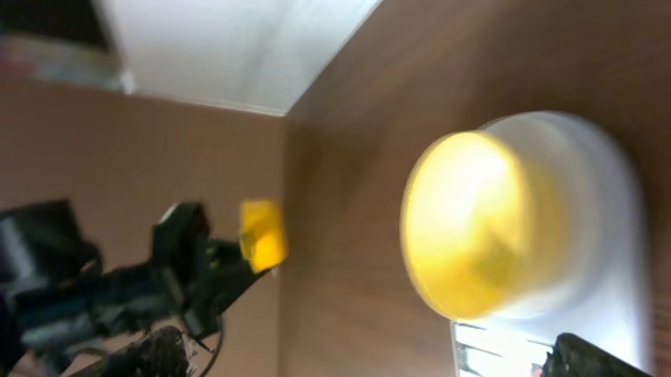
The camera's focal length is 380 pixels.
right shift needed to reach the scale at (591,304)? Yes
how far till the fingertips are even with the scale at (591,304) The scale at (591,304) is 10.9 centimetres ahead.
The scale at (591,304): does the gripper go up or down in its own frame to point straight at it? Move the gripper down.
